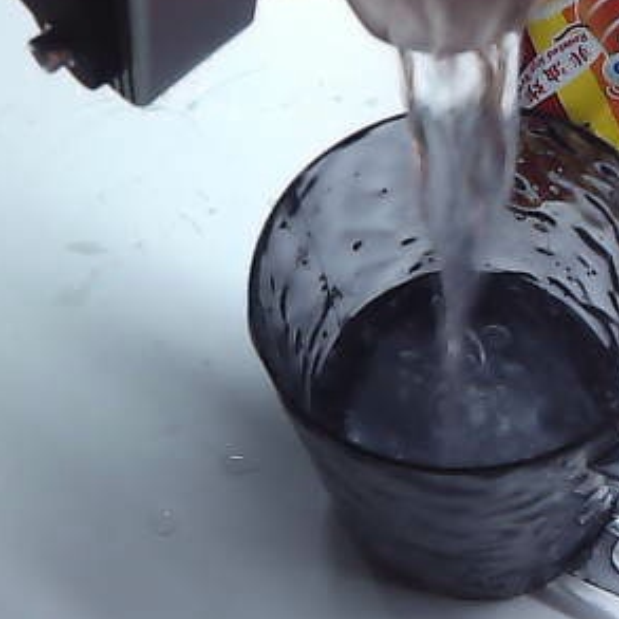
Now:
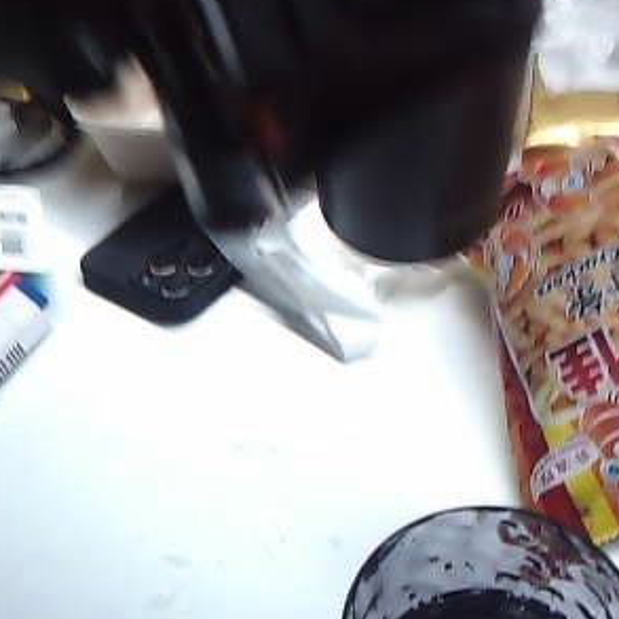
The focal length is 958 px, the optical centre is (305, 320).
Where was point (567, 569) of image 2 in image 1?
[561, 183]
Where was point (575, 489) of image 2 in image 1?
[571, 100]
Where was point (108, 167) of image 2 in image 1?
out of view
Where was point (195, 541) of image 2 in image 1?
[107, 224]
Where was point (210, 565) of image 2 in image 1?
[127, 249]
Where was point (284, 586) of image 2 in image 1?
[218, 263]
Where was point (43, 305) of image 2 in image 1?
out of view
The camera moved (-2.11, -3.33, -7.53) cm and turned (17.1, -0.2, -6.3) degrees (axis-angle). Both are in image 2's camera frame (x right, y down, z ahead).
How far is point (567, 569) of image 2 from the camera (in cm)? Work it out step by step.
In image 1: (561, 183)
Lens distortion: small
Without the rotation = (561, 183) rotated by (-17.1, 0.2, 6.3) degrees = (564, 500)
Parallax in y = 500 - 569 = -69 px
Pixels from centre = 500 - 320 = 180 px
Depth = (focal length · move down - pixels from centre · move ahead) / parallax = (958 · (-3.33) - 180 · (-7.53)) / (-69) = (-3190.14 - (-1355.4)) / (-69) = -1834.74 / (-69) = 26.6 cm
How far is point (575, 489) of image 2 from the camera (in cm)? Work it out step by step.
In image 1: (571, 100)
Lens distortion: small
Without the rotation = (571, 100) rotated by (-17.1, 0.2, 6.3) degrees = (576, 419)
Parallax in y = 419 - 489 = -70 px
Pixels from centre = 419 - 320 = 99 px
Depth = (focal length · move down - pixels from centre · move ahead) / parallax = (958 · (-3.33) - 99 · (-7.53)) / (-70) = (-3190.14 - (-745.47)) / (-70) = -2444.67 / (-70) = 34.9 cm
